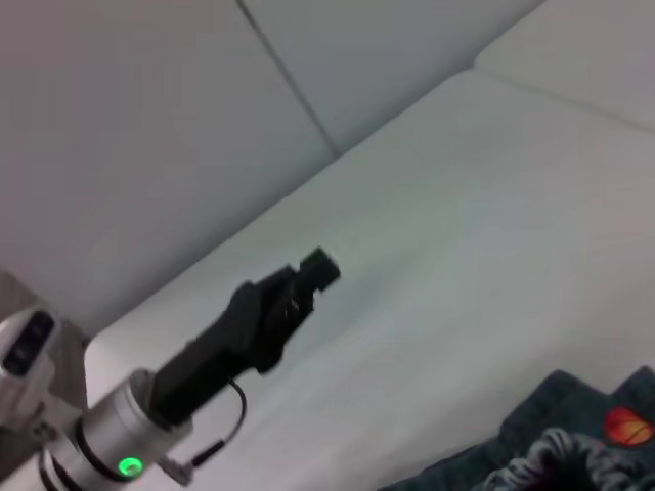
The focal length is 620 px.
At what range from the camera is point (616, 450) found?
35.0cm

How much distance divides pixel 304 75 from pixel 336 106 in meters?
0.058

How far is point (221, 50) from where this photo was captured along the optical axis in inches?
26.56

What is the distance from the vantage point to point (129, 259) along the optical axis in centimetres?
75.0

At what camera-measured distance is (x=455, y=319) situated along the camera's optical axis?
488 mm

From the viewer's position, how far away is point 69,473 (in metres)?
0.369

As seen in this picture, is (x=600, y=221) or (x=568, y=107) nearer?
(x=600, y=221)

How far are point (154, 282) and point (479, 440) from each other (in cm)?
49.7

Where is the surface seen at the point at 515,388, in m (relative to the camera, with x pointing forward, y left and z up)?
(0.419, -0.122, -0.095)

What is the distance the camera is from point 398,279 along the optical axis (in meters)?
0.554

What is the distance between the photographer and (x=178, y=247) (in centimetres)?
76.7

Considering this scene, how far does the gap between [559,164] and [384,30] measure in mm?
292

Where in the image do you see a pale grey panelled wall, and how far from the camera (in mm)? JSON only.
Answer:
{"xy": [133, 123], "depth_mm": 675}

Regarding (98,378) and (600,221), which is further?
(98,378)

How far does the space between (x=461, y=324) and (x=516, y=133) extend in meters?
0.235

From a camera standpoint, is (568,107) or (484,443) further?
(568,107)

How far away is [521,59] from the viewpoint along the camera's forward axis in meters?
0.708

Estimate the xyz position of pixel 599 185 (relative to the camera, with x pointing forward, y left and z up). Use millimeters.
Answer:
(512, -217, 50)
